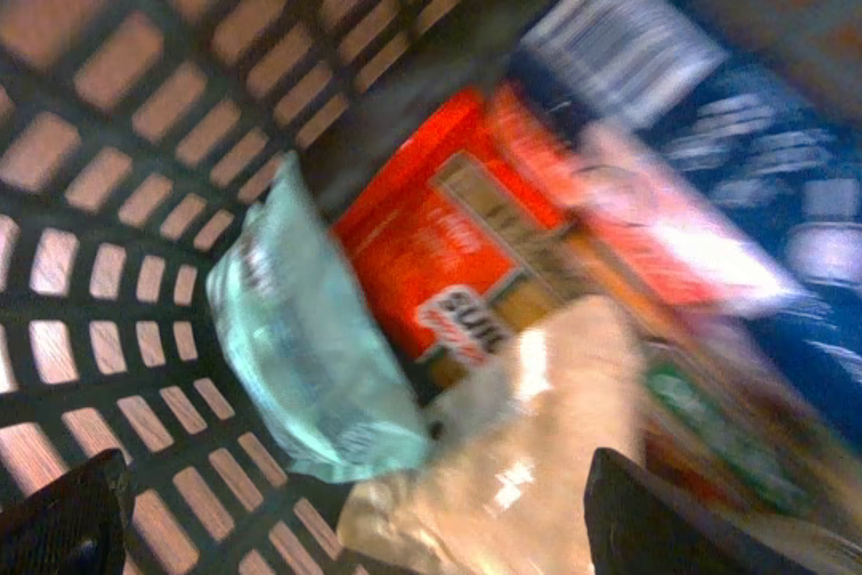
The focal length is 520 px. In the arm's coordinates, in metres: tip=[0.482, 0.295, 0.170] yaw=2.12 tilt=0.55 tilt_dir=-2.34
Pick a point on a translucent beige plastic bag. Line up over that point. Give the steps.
Translucent beige plastic bag: pixel (479, 513)
Where the gripper would land: (402, 408)
Gap right in the picture ≈ 0.026 m
Gap up in the picture ≈ -0.031 m
Picture right, in the arm's axes = (cos(yaw), sin(yaw)) = (cos(2.12), sin(2.12)) = (-0.522, 0.853)
Picture up, in the arm's axes = (-sin(yaw), cos(yaw)) = (-0.853, -0.522)
Move = gap right · picture right + gap up · picture up = 0.026 · (-0.522, 0.853) + (-0.031) · (-0.853, -0.522) = (0.013, 0.038) m
New position = tip + move = (0.482, 0.295) + (0.013, 0.038) = (0.495, 0.333) m
Distance to move = √(0.013² + 0.038²) = 0.040 m
Lined up before moving (within 0.02 m)? 0.040 ≥ 0.02, so no
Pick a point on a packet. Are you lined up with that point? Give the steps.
Packet: pixel (305, 348)
Where the gripper would land: (402, 408)
Gap right in the picture ≈ -0.035 m
Gap up in the picture ≈ 0.021 m
Picture right, in the arm's axes = (cos(yaw), sin(yaw)) = (cos(2.12), sin(2.12)) = (-0.522, 0.853)
Picture up, in the arm's axes = (-sin(yaw), cos(yaw)) = (-0.853, -0.522)
Move = gap right · picture right + gap up · picture up = -0.035 · (-0.522, 0.853) + 0.021 · (-0.853, -0.522) = (0.000, -0.041) m
New position = tip + move = (0.482, 0.295) + (0.000, -0.041) = (0.482, 0.254) m
Distance to move = √(0.000² + (-0.041)²) = 0.041 m
Lined up (within 0.02 m)? 0.041 ≥ 0.02, so no
